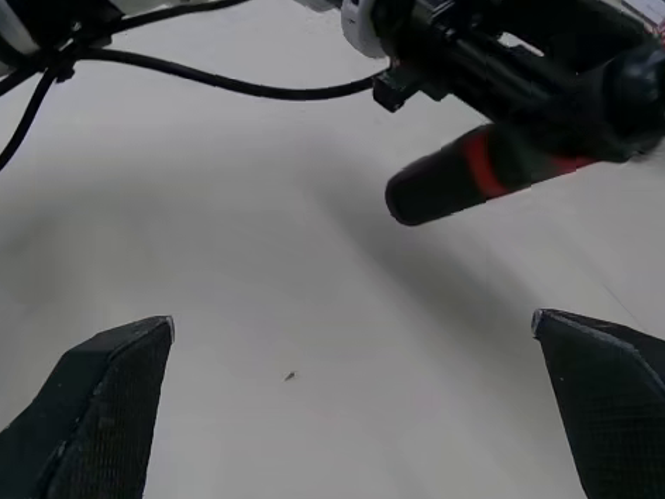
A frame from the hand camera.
Question: Estimate depth: pixel (x=631, y=489). Give it in cm. Round it. Answer in a sentence.
Answer: Pixel (x=631, y=489) appears at a camera distance of 7 cm.

Question: Please compute the straight-line distance between pixel (x=538, y=42) and pixel (x=97, y=372). Give it in cm. Round it. Answer in a sentence.
Answer: As the crow flies, pixel (x=538, y=42) to pixel (x=97, y=372) is 21 cm.

Question: Roughly how much farther back than pixel (x=443, y=31) is pixel (x=436, y=159) (cm)? Round it. Answer in a sentence.
Answer: Subtracting the depth of pixel (x=443, y=31) from that of pixel (x=436, y=159) gives 5 cm.

Question: How far does pixel (x=443, y=31) sit from pixel (x=631, y=489) (cm)? Round it. Answer in a sentence.
Answer: The actual distance between pixel (x=631, y=489) and pixel (x=443, y=31) is close to 16 cm.

Question: Need depth of pixel (x=538, y=42) from the camera. Give it in cm. Round it. Answer in a sentence.
Answer: The estimated depth of pixel (x=538, y=42) from the camera is 22 cm.

Question: Depth reading at pixel (x=97, y=372) (cm)? Round it. Answer in a sentence.
Answer: From the viewpoint of this photo, pixel (x=97, y=372) is 7 cm away.

Question: I need to know: is pixel (x=609, y=374) over 20 cm from the camera? (Y/N)
Answer: N.

Question: What is the direct line distance between pixel (x=130, y=446) and pixel (x=609, y=374) (cm)? Round it. Answer in a sentence.
Answer: The Euclidean distance from pixel (x=130, y=446) to pixel (x=609, y=374) measures 7 cm.

